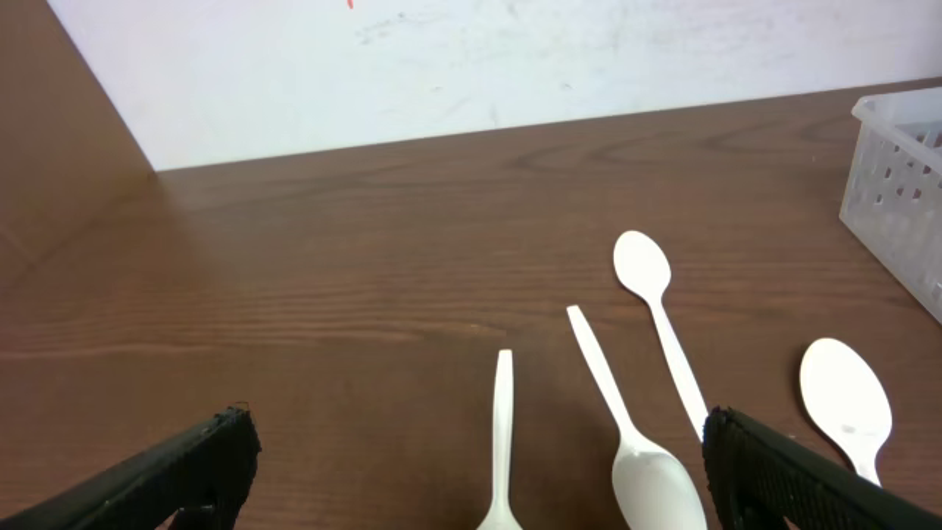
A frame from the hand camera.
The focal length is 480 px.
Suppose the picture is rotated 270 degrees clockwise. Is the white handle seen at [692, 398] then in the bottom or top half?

top

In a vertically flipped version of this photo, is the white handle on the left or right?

right

